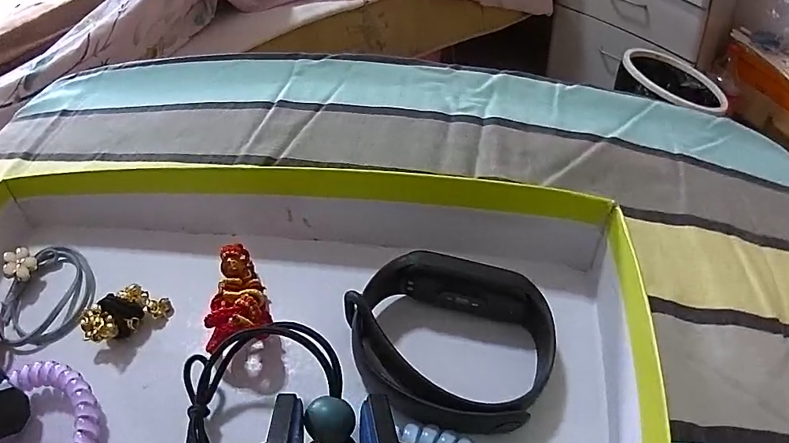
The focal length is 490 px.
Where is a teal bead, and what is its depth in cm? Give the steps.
Position in the image: (328, 419)
Opposite edges: (324, 395), (334, 442)
Span in the image = √((334 - 324)² + (442 - 395)²) = 48 px
True span ≈ 1.2 cm
Depth = focal length · true span / span in the image = 490 · 1.2 / 48 = 12.2 cm
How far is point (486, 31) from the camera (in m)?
0.924
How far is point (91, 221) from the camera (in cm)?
20.9
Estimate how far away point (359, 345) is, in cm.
14.1
